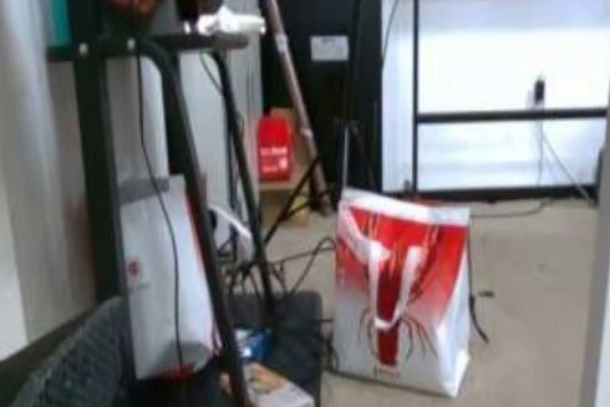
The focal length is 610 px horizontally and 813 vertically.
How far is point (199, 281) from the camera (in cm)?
112.5
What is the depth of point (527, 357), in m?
1.454
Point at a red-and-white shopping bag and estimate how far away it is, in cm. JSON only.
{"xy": [403, 322], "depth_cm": 128.7}
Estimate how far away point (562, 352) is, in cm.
147.5
